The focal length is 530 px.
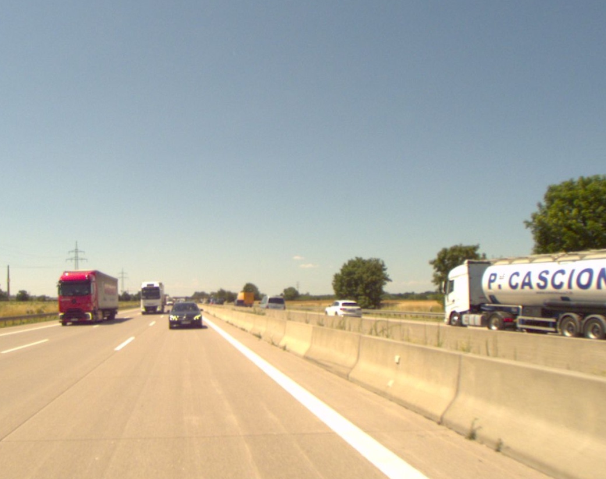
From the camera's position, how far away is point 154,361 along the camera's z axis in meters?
13.5

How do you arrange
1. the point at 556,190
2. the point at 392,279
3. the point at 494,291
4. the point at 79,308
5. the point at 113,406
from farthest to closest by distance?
the point at 392,279
the point at 556,190
the point at 79,308
the point at 494,291
the point at 113,406

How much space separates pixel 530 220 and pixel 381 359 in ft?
113

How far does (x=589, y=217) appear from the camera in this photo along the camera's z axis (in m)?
37.2

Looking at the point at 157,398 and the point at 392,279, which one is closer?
the point at 157,398

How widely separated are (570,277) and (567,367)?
17711mm

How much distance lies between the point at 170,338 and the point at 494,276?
17347 millimetres

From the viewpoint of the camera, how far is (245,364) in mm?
13074

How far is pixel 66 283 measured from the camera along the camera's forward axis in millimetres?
34643

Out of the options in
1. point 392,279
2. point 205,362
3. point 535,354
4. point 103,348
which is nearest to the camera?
point 535,354

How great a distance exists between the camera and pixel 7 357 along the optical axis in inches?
567

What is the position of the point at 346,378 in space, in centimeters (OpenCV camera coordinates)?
(68, 258, 997)

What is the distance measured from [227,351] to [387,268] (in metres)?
67.5

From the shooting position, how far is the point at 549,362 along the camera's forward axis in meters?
8.74

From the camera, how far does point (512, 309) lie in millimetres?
29236

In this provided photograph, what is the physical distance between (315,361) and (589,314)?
16.0m

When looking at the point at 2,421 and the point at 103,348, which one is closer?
the point at 2,421

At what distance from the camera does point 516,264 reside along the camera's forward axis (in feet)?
101

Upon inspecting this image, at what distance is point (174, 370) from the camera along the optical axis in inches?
462

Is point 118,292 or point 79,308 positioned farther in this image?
point 118,292

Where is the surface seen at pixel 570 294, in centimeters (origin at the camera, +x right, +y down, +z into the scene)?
(1033, 245, 2469)

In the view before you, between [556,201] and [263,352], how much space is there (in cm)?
2962

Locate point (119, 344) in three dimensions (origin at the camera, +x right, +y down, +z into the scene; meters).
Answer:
(-7.16, 3.97, 19.02)
